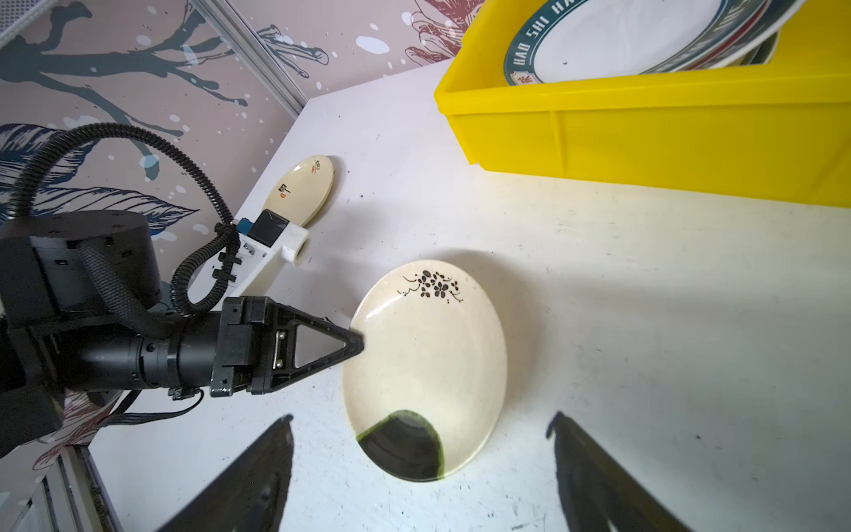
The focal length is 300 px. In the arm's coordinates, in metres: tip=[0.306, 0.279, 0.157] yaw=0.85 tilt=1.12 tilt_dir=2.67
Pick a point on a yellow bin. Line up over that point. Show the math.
Yellow bin: at (740, 130)
Where the gripper would land: (522, 459)
Offset right in the image ≈ 0.163 m
Offset up in the image ≈ 0.145 m
Image right, in the arm's axes = (cos(yaw), sin(yaw)) = (cos(0.85), sin(0.85)) = (0.660, 0.751)
Image up, in the arm's axes = (-sin(yaw), cos(yaw)) = (-0.751, 0.660)
Move = offset right × image right + offset up × image up = 0.163 × (0.660, 0.751) + 0.145 × (-0.751, 0.660) = (-0.001, 0.218) m
New position = tip + move = (0.306, 0.279) + (-0.001, 0.218) = (0.305, 0.497) m
Length of the move = √((-0.001)² + 0.218²) = 0.218 m
Lined up to begin with (within 0.02 m)? 0.218 ≥ 0.02, so no
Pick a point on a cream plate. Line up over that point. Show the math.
Cream plate: at (423, 383)
Where the gripper would land: (522, 459)
Offset right in the image ≈ -0.066 m
Offset up in the image ≈ 0.048 m
Image right, in the arm's axes = (cos(yaw), sin(yaw)) = (cos(0.85), sin(0.85)) = (0.660, 0.751)
Image up, in the arm's axes = (-sin(yaw), cos(yaw)) = (-0.751, 0.660)
Move = offset right × image right + offset up × image up = -0.066 × (0.660, 0.751) + 0.048 × (-0.751, 0.660) = (-0.080, -0.018) m
New position = tip + move = (0.306, 0.279) + (-0.080, -0.018) = (0.226, 0.261) m
Length of the move = √((-0.080)² + (-0.018)²) = 0.082 m
Lined up to begin with (within 0.02 m)? 0.082 ≥ 0.02, so no
